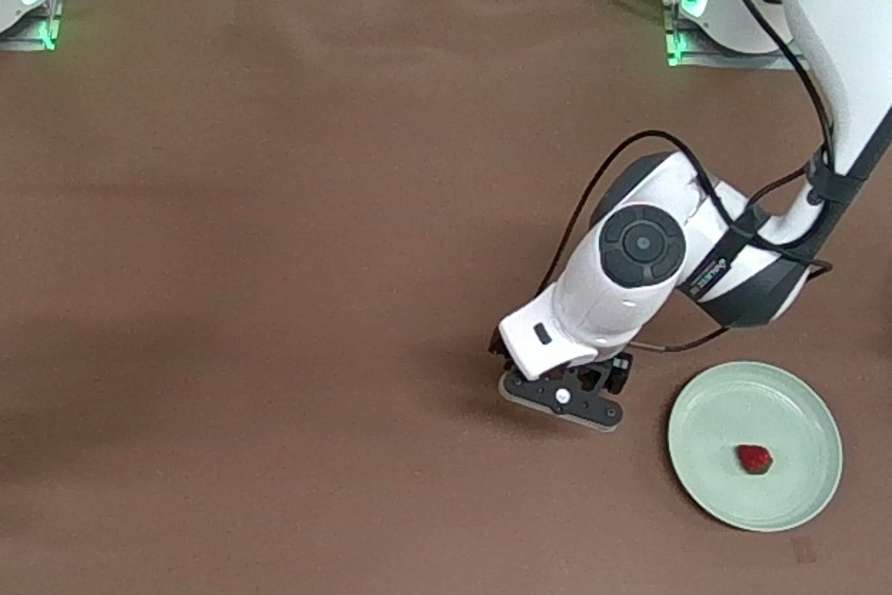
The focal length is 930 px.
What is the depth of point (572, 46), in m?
1.254
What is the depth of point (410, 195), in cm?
118.5
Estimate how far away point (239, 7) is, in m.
1.262
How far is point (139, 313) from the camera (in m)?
1.130
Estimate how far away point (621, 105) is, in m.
1.227
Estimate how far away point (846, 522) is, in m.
1.051
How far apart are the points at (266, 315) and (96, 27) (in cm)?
48.5
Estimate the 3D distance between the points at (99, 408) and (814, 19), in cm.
81.5
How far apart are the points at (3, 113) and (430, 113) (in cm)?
55.9
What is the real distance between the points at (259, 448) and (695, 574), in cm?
50.8
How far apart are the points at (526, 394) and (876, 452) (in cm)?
48.1
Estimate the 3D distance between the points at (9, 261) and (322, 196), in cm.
39.7
